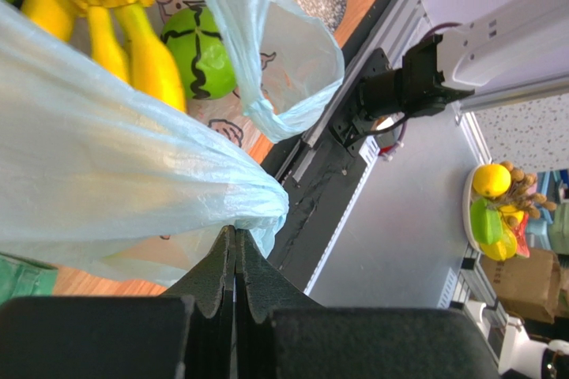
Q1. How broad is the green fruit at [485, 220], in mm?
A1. 57 mm

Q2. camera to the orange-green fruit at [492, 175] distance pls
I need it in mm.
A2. 714 mm

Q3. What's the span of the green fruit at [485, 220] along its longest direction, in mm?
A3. 94 mm

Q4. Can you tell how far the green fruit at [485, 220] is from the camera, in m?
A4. 0.710 m

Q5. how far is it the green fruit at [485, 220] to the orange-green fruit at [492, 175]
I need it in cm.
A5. 9.7 cm

